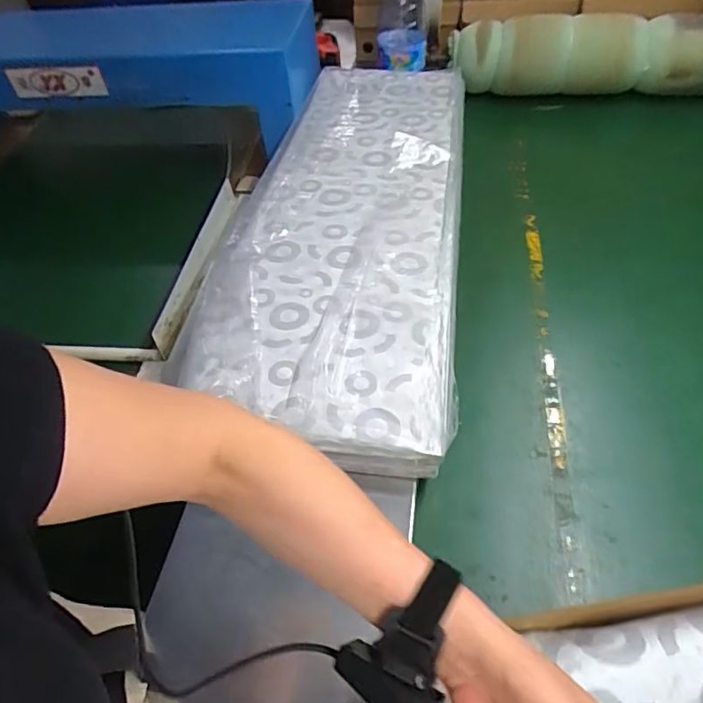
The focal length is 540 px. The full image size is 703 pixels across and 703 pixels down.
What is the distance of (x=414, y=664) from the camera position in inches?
12.42

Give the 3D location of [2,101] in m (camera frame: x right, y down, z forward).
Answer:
(-0.700, -0.501, 1.081)

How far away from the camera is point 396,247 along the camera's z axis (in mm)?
750

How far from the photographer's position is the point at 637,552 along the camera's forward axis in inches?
20.99

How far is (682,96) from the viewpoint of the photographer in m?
1.133

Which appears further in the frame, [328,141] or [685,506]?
[328,141]

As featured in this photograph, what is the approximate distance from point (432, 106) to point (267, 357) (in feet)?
2.288

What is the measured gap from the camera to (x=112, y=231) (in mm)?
1448

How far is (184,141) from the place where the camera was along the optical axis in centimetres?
120.3

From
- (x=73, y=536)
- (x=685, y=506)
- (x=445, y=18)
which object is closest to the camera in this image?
(x=73, y=536)

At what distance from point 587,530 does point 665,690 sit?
7.37 inches

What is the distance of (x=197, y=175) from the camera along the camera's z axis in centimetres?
129.8

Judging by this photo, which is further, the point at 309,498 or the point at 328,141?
the point at 328,141

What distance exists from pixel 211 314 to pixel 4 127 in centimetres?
110.9

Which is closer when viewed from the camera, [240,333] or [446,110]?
[240,333]

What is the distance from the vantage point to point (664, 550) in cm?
53.0

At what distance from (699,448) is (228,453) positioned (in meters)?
0.542

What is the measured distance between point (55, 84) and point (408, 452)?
99.3 cm

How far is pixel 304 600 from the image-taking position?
49.7 centimetres

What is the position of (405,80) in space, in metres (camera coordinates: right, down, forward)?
(0.116, -0.585, 1.162)

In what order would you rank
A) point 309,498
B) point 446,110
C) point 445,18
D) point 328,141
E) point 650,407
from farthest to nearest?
1. point 445,18
2. point 446,110
3. point 328,141
4. point 650,407
5. point 309,498

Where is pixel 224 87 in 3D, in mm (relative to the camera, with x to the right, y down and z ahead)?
(-238, -495, 1011)

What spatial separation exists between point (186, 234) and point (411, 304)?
0.935m
